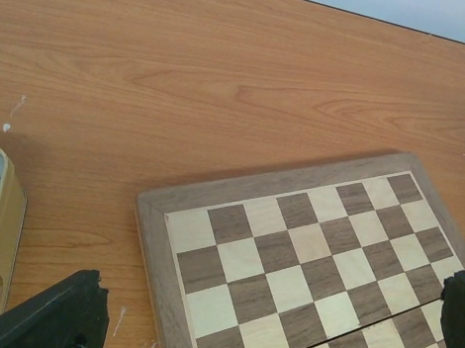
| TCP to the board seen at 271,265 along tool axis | 16 cm |
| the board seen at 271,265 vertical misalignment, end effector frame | down 13 cm |
